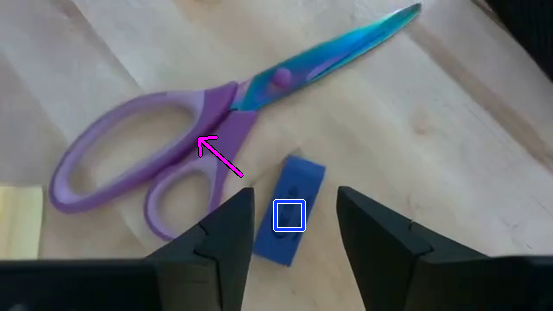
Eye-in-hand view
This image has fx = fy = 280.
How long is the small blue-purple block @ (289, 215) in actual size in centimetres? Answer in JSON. {"result_cm": 5.0}
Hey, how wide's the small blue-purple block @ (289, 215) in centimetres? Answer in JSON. {"result_cm": 1.9}
